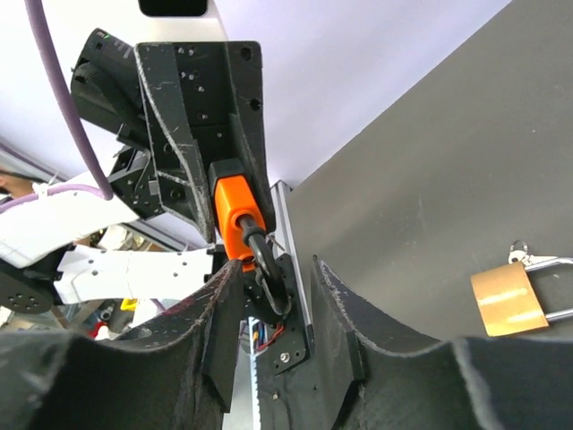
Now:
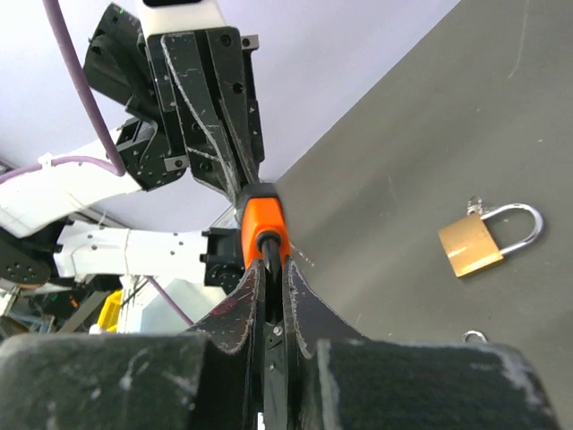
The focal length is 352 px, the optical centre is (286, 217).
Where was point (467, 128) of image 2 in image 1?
[517, 152]
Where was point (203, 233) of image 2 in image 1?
[208, 251]
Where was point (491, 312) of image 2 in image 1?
hidden
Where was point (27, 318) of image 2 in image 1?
hidden
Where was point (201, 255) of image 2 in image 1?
[206, 276]
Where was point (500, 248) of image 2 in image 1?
[545, 312]
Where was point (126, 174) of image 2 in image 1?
[120, 198]
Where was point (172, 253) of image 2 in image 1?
[175, 274]
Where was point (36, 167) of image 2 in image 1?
moved
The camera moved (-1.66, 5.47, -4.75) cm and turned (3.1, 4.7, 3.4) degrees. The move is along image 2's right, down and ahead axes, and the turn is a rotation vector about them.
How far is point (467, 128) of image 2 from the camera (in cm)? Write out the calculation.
Match in image 1: (517, 152)
Lens distortion: small
Without the rotation = (517, 152) rotated by (-3.1, -4.7, -3.4) degrees = (472, 162)
Parallax in y = 162 - 128 = 34 px
Pixels from centre = 162 - 217 = -55 px
Depth = (focal length × move down - pixels from centre × move ahead) / parallax = (352 × 5.47 - (-55) × (-4.75)) / 34 = (1925.44 - 261.25) / 34 = 1664.19 / 34 = 48.9 cm
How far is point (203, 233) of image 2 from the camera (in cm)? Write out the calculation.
Match in image 1: (208, 251)
Lens distortion: small
Without the rotation = (208, 251) rotated by (-3.1, -4.7, -3.4) degrees = (179, 277)
Parallax in y = 277 - 233 = 44 px
Pixels from centre = 277 - 217 = 60 px
Depth = (focal length × move down - pixels from centre × move ahead) / parallax = (352 × 5.47 - 60 × (-4.75)) / 44 = (1925.44 - (-285)) / 44 = 2210.44 / 44 = 50.2 cm
